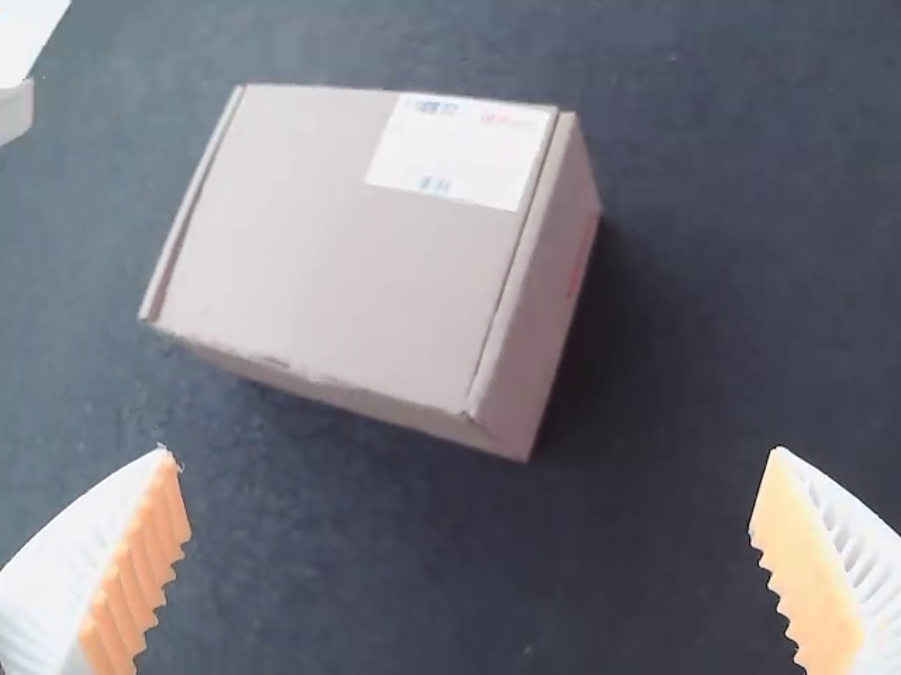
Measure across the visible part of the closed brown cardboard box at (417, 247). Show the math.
Real size: about 19.4 cm
Edge pixels: (192, 180), (578, 296)
Apparent size = sqrt((578 - 192)^2 + (296 - 180)^2) = 403 px
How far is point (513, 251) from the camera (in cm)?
29.1
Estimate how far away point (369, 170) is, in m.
0.321
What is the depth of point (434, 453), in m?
0.371
